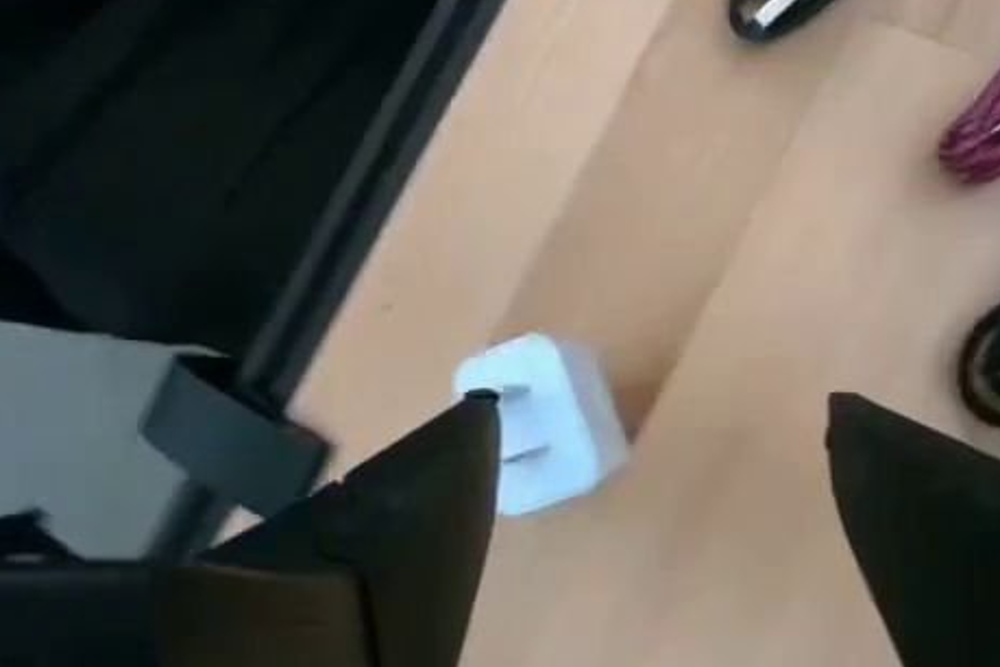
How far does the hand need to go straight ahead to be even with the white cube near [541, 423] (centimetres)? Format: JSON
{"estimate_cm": 2.6}

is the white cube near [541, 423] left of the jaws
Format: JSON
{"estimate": true}

